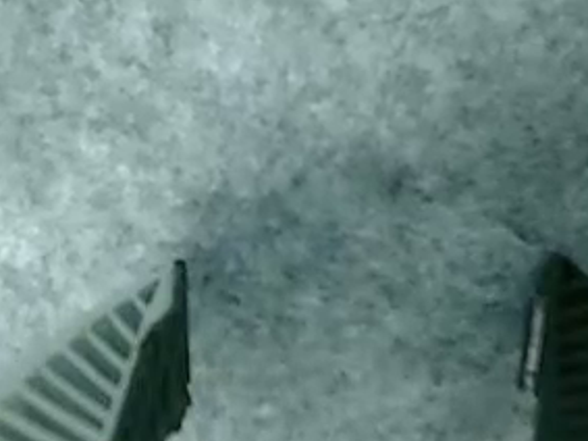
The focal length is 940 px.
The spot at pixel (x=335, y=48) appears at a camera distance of 113 millimetres.
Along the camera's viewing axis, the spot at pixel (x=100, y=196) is 121 millimetres out.
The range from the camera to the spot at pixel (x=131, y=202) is 121 millimetres.
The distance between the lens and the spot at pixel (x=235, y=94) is 116 millimetres.
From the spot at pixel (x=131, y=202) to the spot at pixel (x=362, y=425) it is 44 millimetres.
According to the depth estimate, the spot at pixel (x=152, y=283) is 113 millimetres from the camera.
